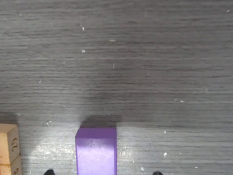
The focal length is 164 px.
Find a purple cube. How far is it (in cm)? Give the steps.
Pixel: (96, 153)
Edges: (75, 151), (116, 152)
Apparent size = √((116 − 75)² + (152 − 151)²) = 41 px
Actual size ≈ 2.9 cm
Distance = focal length × actual size / apparent size = 164 × 2.9 / 41 = 11.6 cm
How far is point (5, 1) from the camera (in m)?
0.114
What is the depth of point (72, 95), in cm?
12.4
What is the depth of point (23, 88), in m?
0.126
